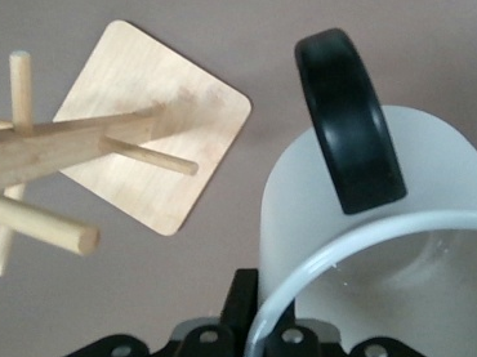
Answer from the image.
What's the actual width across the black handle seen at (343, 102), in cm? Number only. 1.6
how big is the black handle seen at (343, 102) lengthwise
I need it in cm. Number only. 4.5
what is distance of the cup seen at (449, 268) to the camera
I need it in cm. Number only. 20.2
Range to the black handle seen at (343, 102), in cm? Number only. 11.7
